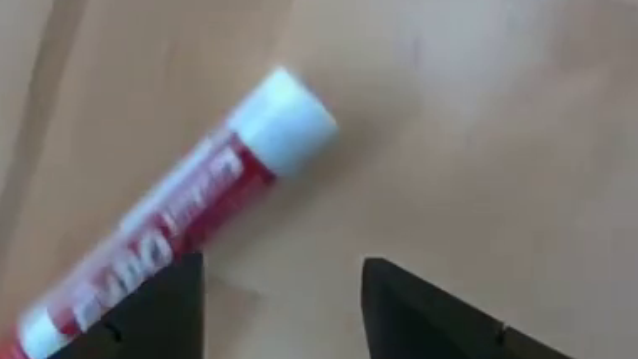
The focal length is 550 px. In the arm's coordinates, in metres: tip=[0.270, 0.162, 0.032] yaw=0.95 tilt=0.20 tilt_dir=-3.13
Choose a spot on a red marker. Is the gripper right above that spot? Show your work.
Red marker: at (177, 220)
Going straight down, the gripper lands at: (293, 244)
Offset right in the image ≈ -0.024 m
Offset up in the image ≈ 0.010 m
Image right, in the arm's axes = (cos(yaw), sin(yaw)) = (cos(0.95), sin(0.95)) = (0.582, 0.813)
Image up, in the arm's axes = (-sin(yaw), cos(yaw)) = (-0.813, 0.582)
Move = offset right × image right + offset up × image up = -0.024 × (0.582, 0.813) + 0.010 × (-0.813, 0.582) = (-0.022, -0.014) m
Goal = tip + move = (0.270, 0.162) + (-0.022, -0.014) = (0.248, 0.148) m
Length of the move = √((-0.022)² + (-0.014)²) = 0.026 m
Lined up (within 0.02 m)? 0.026 ≥ 0.02, so no
